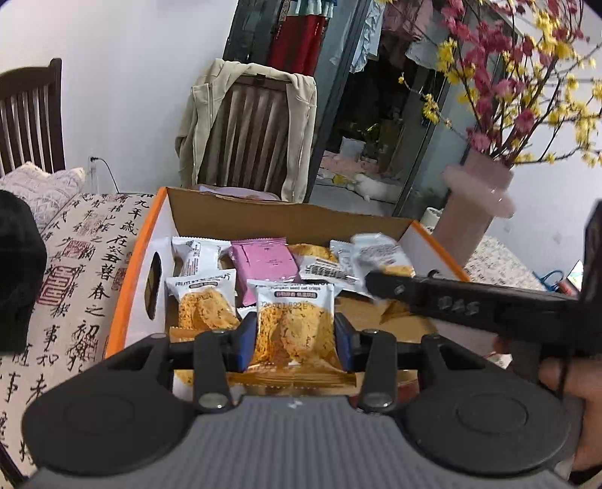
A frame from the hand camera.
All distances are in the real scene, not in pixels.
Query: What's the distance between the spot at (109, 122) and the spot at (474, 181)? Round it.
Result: 61 in
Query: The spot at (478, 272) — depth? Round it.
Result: 18 in
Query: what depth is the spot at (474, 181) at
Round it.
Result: 14 in
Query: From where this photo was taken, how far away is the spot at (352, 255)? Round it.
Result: 13 in
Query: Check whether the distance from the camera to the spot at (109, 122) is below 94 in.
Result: Yes
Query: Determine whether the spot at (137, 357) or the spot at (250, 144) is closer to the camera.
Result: The spot at (137, 357)
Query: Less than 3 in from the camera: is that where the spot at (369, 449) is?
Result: Yes
